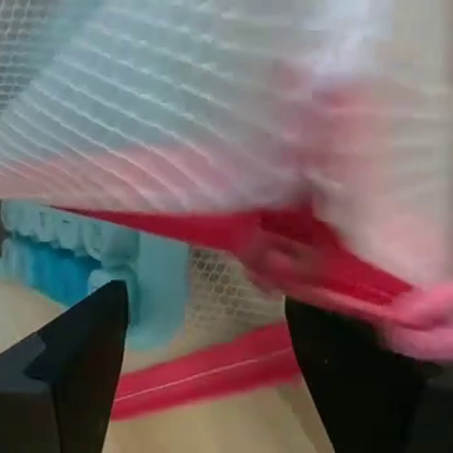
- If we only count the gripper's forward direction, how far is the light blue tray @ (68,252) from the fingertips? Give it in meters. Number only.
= 0.043
